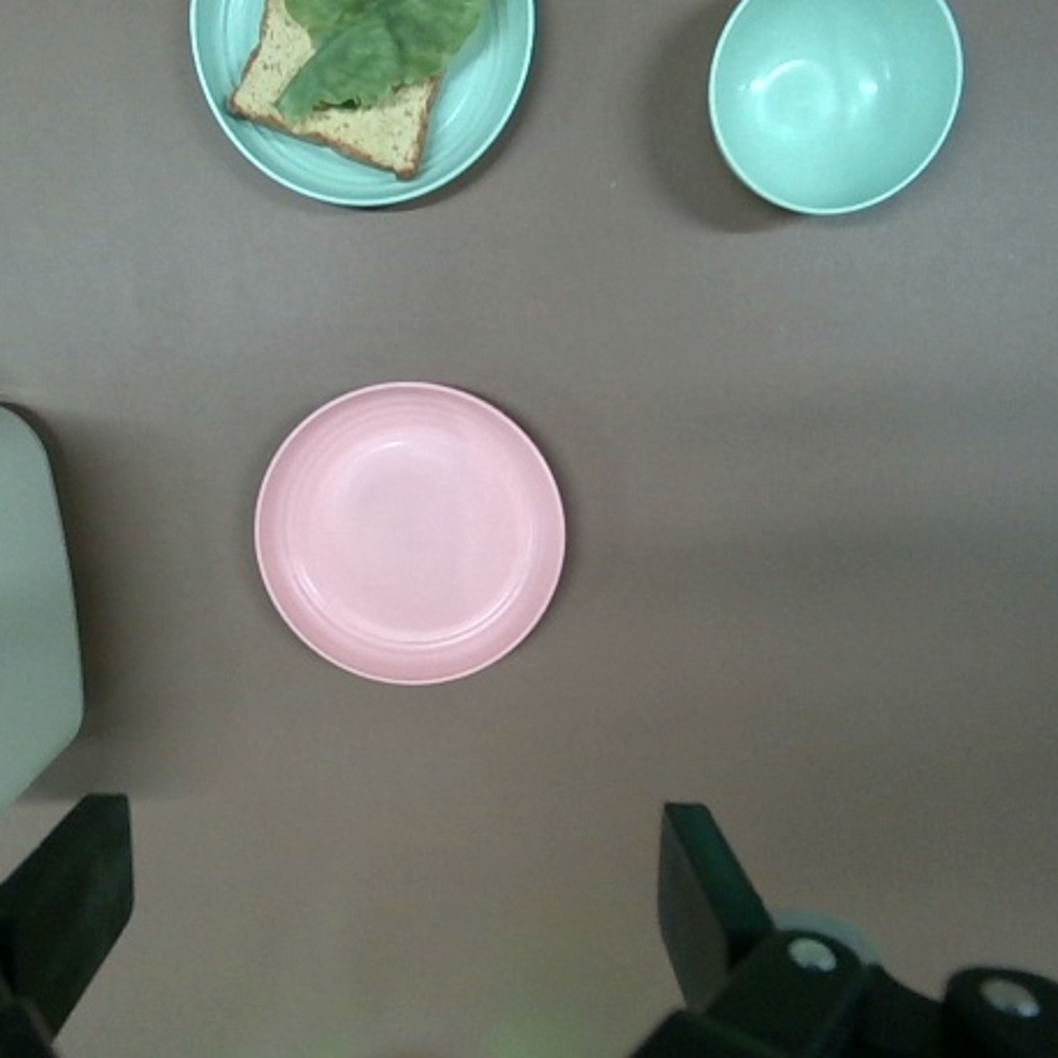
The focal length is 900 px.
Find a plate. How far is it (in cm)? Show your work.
Location: (408, 508)
Opposite edges: (255, 533), (563, 533)
Span in the image = 563 - 255 = 308 px
Actual span ~ 19.9 cm
Depth = focal length * actual span / span in the image = 900 * 19.9 / 308 = 58.1 cm
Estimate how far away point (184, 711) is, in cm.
62.8
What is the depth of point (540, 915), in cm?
64.8
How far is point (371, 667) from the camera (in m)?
0.60
